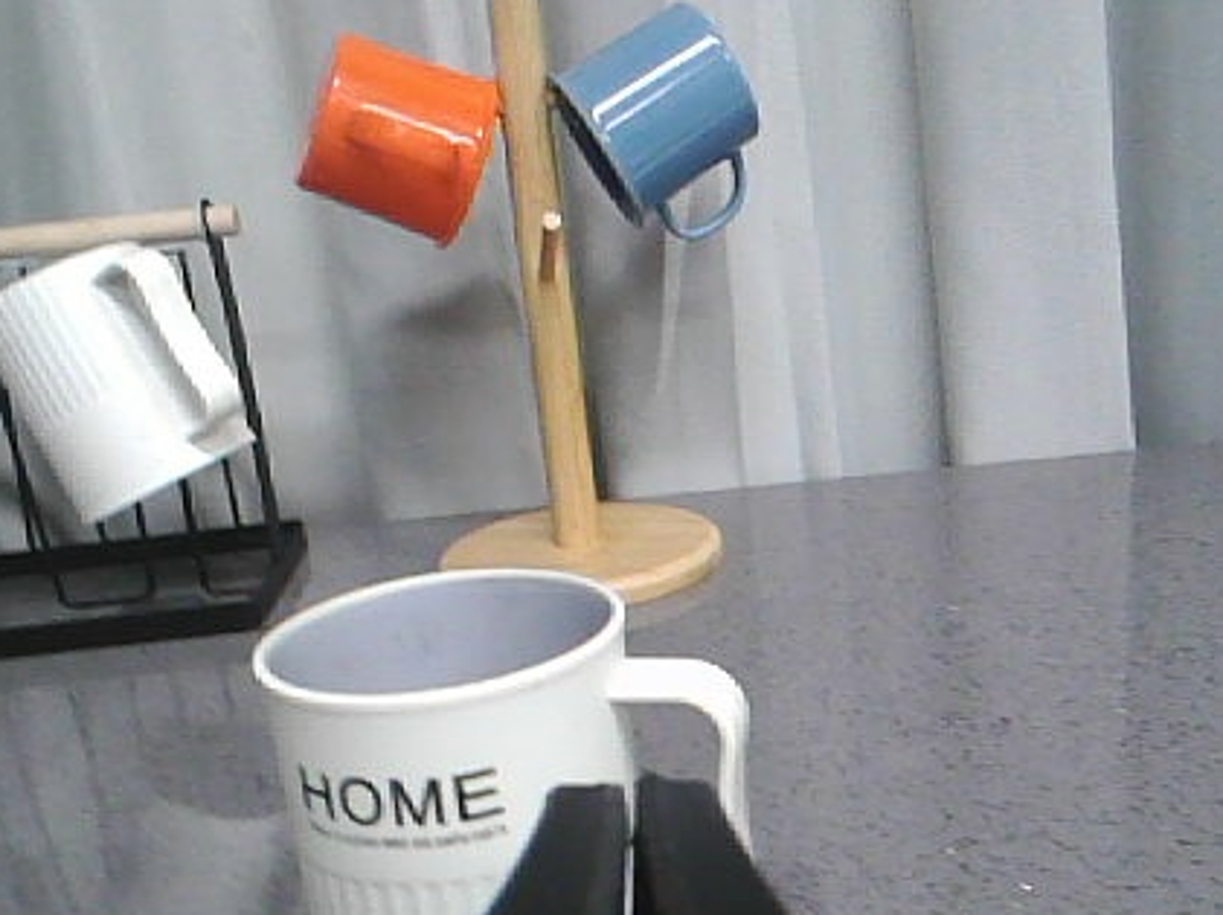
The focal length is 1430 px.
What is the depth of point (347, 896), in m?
0.304
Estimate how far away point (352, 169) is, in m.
0.612
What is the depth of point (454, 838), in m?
0.293
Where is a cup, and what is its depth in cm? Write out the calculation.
Pixel: (100, 350)
Edges: (56, 263), (171, 481)
Size in pixels = sqrt((171 - 56)^2 + (481 - 263)^2) = 246 px
Physical size ≈ 10.3 cm
Distance = focal length * physical size / size in pixels = 1430 * 10.3 / 246 = 59.9 cm
